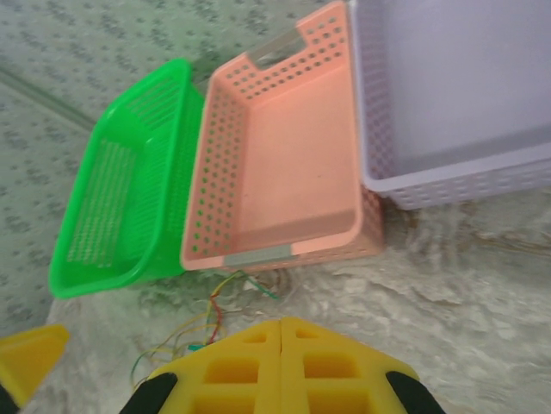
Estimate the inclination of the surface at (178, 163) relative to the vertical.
20 deg
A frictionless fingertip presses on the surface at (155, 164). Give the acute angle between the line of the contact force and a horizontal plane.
88 deg
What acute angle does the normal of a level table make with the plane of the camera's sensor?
48 deg
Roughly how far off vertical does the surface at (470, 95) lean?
89 deg
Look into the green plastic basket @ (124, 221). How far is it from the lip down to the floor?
9.3 cm
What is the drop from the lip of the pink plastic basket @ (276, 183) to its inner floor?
8.1 cm
